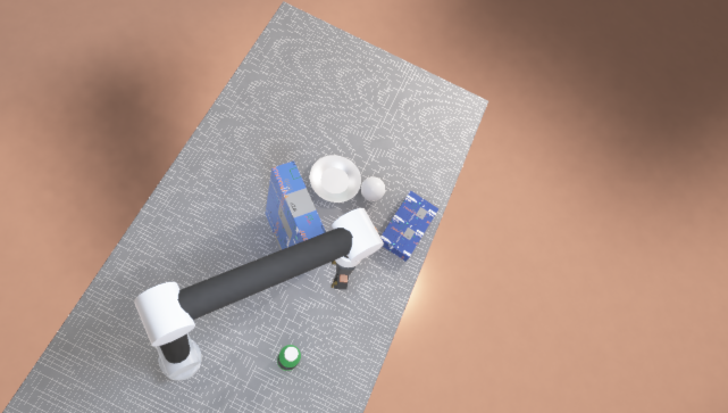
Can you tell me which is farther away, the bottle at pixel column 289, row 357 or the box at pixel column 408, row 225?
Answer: the box
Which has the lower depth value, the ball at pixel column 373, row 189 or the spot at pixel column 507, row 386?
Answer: the ball at pixel column 373, row 189
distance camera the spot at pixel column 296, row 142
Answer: 5.5 ft
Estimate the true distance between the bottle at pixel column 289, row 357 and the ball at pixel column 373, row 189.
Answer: 1.6 ft
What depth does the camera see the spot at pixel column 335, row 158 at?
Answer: 5.4 ft
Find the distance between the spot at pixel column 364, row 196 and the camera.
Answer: 5.3 ft
